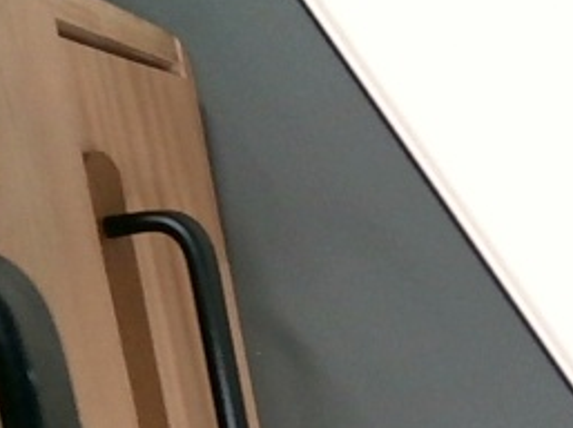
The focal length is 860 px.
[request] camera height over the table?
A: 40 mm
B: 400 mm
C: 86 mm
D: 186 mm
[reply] B: 400 mm
